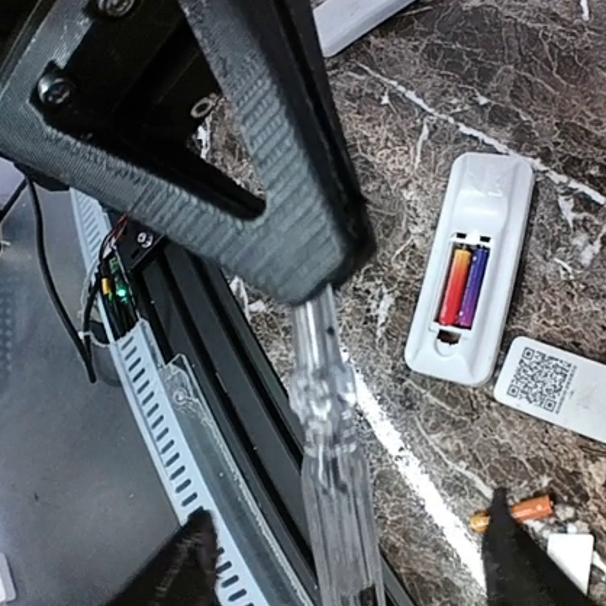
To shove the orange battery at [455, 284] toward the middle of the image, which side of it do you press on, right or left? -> Right.
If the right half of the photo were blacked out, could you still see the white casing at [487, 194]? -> No.
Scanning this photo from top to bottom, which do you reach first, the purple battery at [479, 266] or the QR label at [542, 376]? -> The purple battery.
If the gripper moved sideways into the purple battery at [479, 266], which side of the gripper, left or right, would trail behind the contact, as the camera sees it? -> Left.
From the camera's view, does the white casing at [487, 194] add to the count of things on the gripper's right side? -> Yes.
